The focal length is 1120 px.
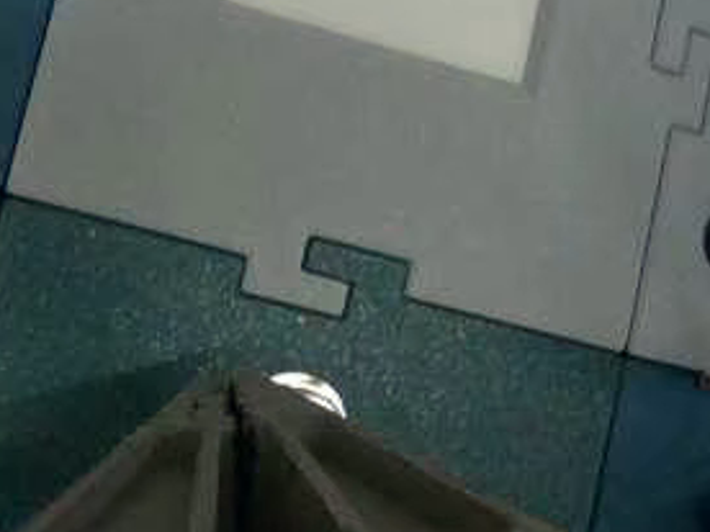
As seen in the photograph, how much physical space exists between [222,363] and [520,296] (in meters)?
0.046

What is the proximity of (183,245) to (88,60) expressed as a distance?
0.097ft

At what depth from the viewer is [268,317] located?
0.529 feet

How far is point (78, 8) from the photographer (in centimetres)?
15.4

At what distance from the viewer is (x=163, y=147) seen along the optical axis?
157 millimetres

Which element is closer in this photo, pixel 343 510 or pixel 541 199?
pixel 343 510

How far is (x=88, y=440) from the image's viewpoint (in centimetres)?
15.2

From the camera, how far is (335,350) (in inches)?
6.46

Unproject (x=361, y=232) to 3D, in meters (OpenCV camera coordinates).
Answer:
(0.000, -0.005, 0.166)

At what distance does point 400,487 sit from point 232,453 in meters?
0.025

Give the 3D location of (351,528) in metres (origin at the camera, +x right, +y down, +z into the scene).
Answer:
(-0.001, 0.021, 0.092)

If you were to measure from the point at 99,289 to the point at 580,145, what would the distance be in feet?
0.251

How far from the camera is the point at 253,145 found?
16.1 cm

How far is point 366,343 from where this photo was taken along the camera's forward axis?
0.166 metres

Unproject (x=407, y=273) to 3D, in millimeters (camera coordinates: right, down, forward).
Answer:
(7, 1, 168)

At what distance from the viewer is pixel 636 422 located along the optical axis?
178 millimetres

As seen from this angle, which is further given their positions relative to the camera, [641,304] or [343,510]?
[641,304]

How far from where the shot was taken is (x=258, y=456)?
0.120 metres

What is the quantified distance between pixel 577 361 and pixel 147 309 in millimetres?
65
